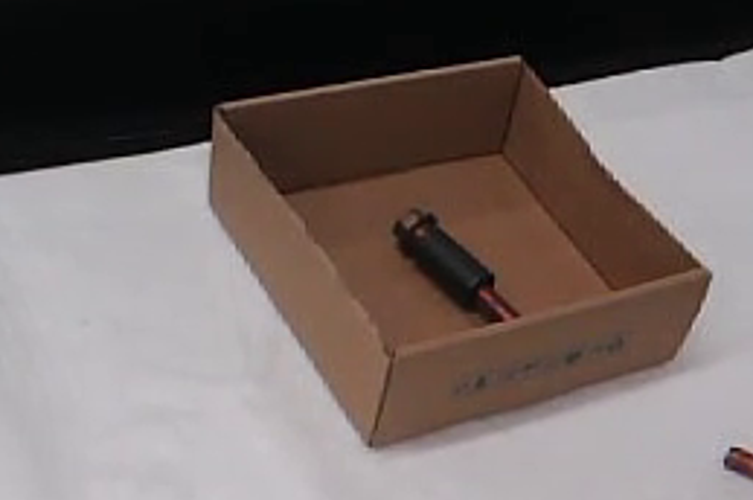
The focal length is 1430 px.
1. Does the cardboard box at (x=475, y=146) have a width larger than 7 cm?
Yep
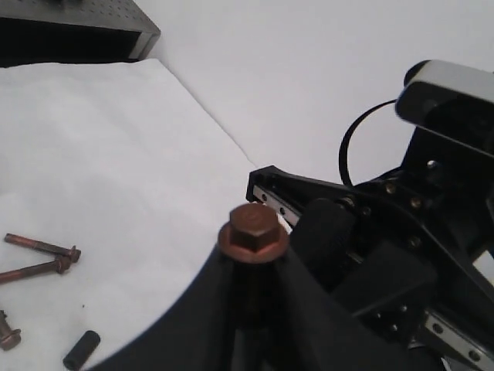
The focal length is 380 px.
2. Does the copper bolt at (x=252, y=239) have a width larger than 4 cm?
Nope
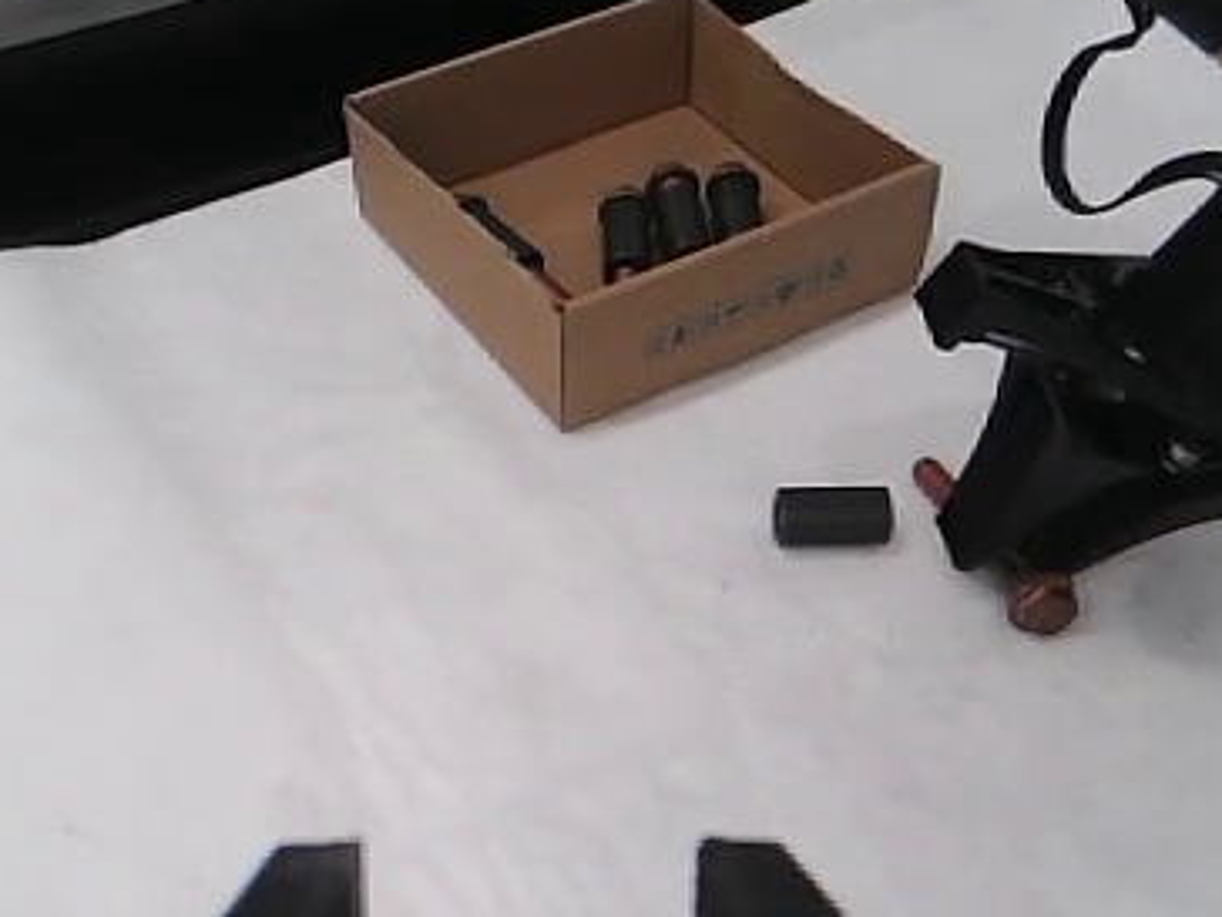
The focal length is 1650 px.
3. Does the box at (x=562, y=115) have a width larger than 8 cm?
Yep
